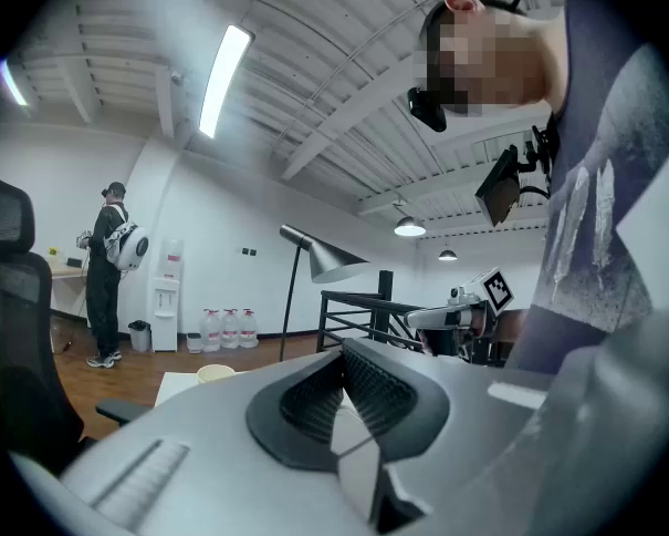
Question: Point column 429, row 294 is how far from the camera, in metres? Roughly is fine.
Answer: 4.6

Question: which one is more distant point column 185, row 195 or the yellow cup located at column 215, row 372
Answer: point column 185, row 195

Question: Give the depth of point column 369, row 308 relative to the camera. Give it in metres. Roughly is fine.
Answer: 1.2

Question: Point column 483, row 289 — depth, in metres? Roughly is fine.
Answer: 0.2

